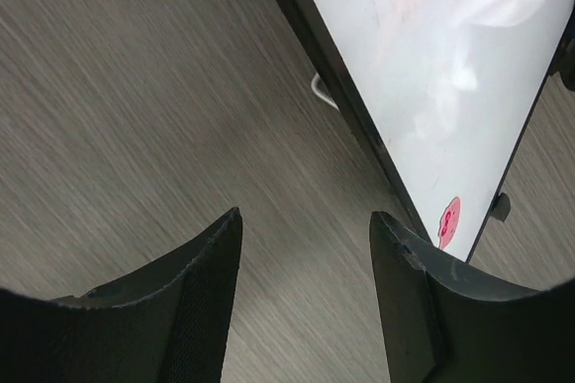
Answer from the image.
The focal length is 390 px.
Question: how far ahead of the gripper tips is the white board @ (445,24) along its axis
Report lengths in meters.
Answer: 0.047 m more.

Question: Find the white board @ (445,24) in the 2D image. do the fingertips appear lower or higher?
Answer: In the 2D image, the fingertips appear lower than the white board @ (445,24).

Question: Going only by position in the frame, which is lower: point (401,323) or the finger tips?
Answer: Point (401,323) is lower in the frame.

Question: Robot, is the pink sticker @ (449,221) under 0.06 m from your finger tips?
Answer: No

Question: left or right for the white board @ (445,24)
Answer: Easy: right.

